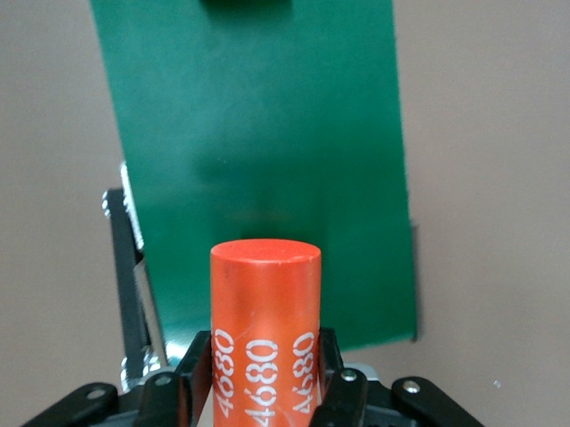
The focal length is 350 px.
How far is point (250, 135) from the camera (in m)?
0.18
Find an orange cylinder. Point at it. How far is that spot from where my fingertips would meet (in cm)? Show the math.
Where the fingertips would meet: at (266, 347), depth ≈ 16.4 cm
Orange cylinder: at (265, 279), depth ≈ 13.1 cm
Ahead = object depth − fingertip depth = 13.1 − 16.4 = -3.3 cm
Right of the fingertips ≈ 0.2 cm
Down from the fingertips ≈ -3.9 cm
Straight-line distance = √(ahead² + right² + down²) = √((-3.3)² + 0.2² + (-3.9)²) = 5.1 cm
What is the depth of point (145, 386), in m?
0.11
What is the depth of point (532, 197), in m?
0.28
